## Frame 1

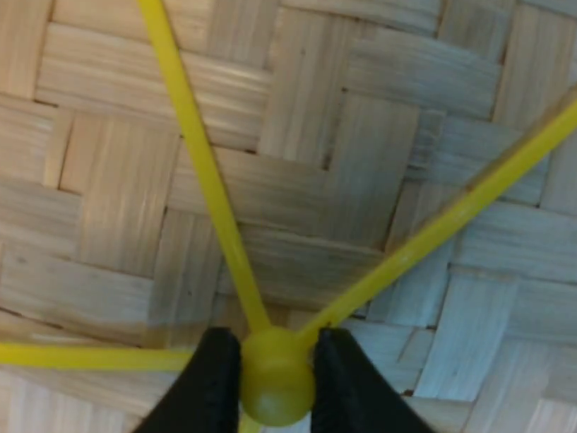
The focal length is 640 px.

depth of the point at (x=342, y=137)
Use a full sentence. The point at (x=342, y=137) sits 121 millimeters from the camera.
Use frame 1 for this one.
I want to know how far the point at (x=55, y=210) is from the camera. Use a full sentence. The point at (x=55, y=210) appears at a camera distance of 120 millimeters.
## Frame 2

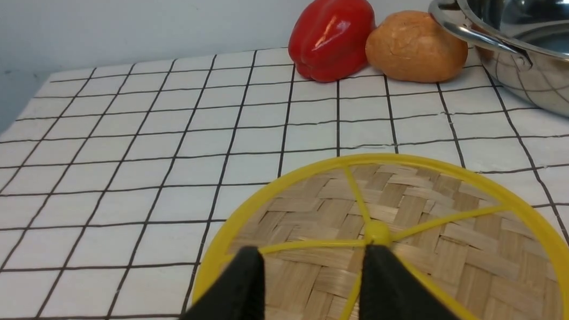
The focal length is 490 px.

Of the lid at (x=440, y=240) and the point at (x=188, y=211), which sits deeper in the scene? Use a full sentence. Ranking the lid at (x=440, y=240) and the point at (x=188, y=211) by depth, the farther comes out as the point at (x=188, y=211).
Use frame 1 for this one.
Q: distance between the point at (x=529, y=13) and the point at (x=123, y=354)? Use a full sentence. Between the point at (x=529, y=13) and the point at (x=123, y=354), the distance is 103 millimeters.
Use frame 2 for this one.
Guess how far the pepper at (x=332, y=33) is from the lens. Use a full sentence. Along the camera's viewing axis, the pepper at (x=332, y=33) is 441 millimeters out.
